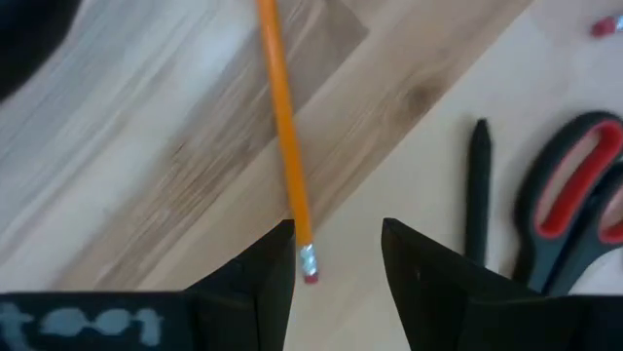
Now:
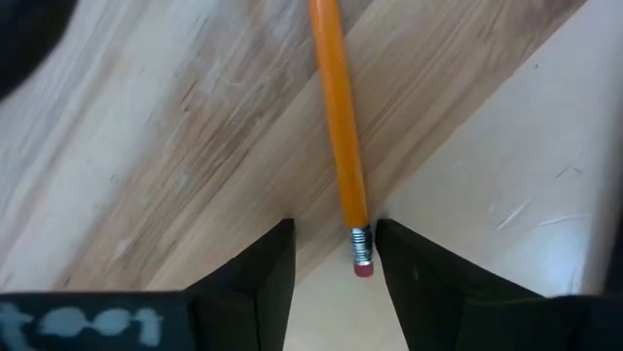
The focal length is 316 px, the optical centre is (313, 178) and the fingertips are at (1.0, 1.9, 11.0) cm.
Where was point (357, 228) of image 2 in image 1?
[306, 245]
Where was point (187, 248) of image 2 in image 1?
[164, 269]
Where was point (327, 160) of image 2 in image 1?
[280, 198]
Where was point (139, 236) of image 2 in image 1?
[122, 260]
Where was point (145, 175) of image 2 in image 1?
[134, 210]
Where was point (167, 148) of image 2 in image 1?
[156, 190]
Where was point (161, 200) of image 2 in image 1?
[145, 230]
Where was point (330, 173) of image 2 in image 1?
[283, 206]
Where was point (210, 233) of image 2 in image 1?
[184, 258]
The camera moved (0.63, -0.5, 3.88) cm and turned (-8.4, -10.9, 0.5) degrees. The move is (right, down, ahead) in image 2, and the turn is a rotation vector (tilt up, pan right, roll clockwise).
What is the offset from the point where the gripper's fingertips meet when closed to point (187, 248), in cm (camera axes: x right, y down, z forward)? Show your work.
Same point in image 1: (164, 269)
Lens distortion: small
Without the rotation = (164, 269) rotated by (8.4, 10.9, -0.5) degrees = (236, 217)
Shift in x = 236 − 187 = 49 px
Pixels from centre = 236 − 313 = -77 px
Depth = (focal length × move right − pixels from centre × move ahead) ÷ shift = (316 × 0.63 − (-77) × 3.88) ÷ 49 = (199.08 − (-298.76)) ÷ 49 = 497.84 ÷ 49 = 10.2 cm
Right of the camera = (x − centre x) × depth ÷ focal length = (187 − 313) × 10.2 ÷ 316 = -4.1 cm
Down from the camera = (y − centre y) × depth ÷ focal length = (248 − 178) × 10.2 ÷ 316 = 2.3 cm
From the fingertips = (right, down, depth) − fingertips = (-4.1, 2.3, 10.2) − (1.0, 1.9, 11.0) = (-5.1, 0.4, -0.8) cm
Between the fingers? no
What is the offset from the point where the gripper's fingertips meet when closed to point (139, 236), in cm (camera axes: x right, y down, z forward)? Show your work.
Same point in image 1: (122, 260)
Lens distortion: small
Without the rotation = (122, 260) rotated by (8.4, 10.9, -0.5) degrees = (200, 208)
Shift in x = 200 − 139 = 61 px
Pixels from centre = 200 − 313 = -113 px
Depth = (focal length × move right − pixels from centre × move ahead) ÷ shift = (316 × 0.63 − (-113) × 3.88) ÷ 61 = (199.08 − (-438.44)) ÷ 61 = 637.52 ÷ 61 = 10.5 cm
Right of the camera = (x − centre x) × depth ÷ focal length = (139 − 313) × 10.5 ÷ 316 = -5.8 cm
Down from the camera = (y − centre y) × depth ÷ focal length = (236 − 178) × 10.5 ÷ 316 = 1.9 cm
From the fingertips = (right, down, depth) − fingertips = (-5.8, 1.9, 10.5) − (1.0, 1.9, 11.0) = (-6.8, 0.0, -0.5) cm
Between the fingers? no
